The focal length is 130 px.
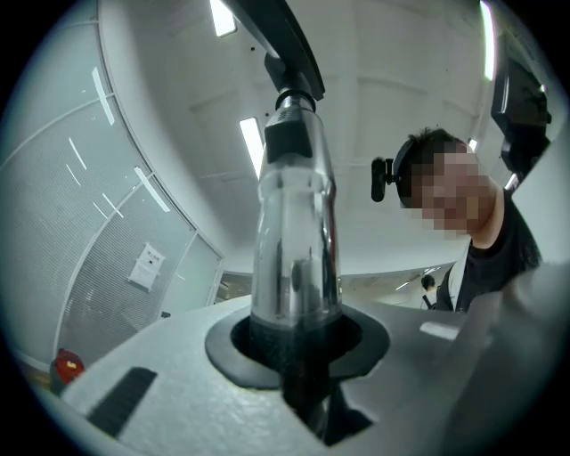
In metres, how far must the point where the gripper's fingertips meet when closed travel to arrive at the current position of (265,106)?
2.377

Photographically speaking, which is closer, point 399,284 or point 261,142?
point 261,142

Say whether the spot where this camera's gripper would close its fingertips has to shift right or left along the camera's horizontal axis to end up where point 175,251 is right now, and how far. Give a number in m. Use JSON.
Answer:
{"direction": "left", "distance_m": 1.550}

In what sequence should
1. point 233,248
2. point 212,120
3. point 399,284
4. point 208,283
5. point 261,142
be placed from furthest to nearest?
point 399,284, point 233,248, point 208,283, point 212,120, point 261,142

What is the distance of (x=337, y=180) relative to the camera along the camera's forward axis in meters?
2.482

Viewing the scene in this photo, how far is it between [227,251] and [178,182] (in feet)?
5.574

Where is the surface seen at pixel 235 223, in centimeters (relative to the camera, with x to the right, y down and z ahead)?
(-127.7, -5.4, 308.4)

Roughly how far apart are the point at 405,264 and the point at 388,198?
150.1 cm

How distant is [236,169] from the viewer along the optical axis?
2.373 metres

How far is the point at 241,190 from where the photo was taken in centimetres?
276.1

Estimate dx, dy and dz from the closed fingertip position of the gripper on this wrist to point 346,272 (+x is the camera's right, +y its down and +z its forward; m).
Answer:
(1.053, 0.801, 2.203)

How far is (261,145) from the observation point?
4.363 ft

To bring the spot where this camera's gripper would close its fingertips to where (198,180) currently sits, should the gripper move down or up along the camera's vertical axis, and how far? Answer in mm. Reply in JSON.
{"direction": "up", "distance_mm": 806}

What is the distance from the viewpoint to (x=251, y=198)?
2.932 metres

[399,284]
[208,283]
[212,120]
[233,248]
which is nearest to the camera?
[212,120]

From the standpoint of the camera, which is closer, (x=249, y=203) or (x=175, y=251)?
(x=175, y=251)

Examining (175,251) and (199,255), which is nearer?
(175,251)

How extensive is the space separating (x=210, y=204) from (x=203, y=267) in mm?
1135

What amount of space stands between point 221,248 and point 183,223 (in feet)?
3.327

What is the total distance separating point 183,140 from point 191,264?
1.867 metres

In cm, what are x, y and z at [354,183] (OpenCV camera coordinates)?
(133.8, -86.0, 249.5)

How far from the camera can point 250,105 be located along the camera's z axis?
5.101 feet

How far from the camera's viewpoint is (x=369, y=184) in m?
2.459

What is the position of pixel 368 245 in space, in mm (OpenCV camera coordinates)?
(1688, 408, 2599)

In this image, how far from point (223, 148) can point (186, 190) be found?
0.980 m

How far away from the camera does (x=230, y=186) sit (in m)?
2.690

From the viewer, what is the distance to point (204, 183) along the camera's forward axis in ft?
6.685
